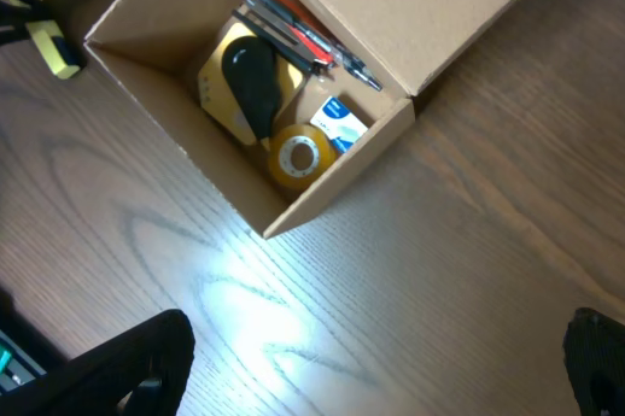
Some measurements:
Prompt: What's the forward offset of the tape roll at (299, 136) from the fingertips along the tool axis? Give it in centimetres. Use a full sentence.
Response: Counting only the direction the gripper points, the tape roll at (299, 136) is ahead of the jaw tips by 25.0 centimetres.

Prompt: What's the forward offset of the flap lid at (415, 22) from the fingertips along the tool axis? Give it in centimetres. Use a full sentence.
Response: Counting only the direction the gripper points, the flap lid at (415, 22) is ahead of the jaw tips by 18.4 centimetres.

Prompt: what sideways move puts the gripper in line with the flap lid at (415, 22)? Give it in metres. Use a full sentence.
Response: The lateral offset of the flap lid at (415, 22) from the gripper fingertips is 0.024 metres to the right.

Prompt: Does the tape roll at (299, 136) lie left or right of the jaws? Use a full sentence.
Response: In this image, the tape roll at (299, 136) sits on the gripper's left.

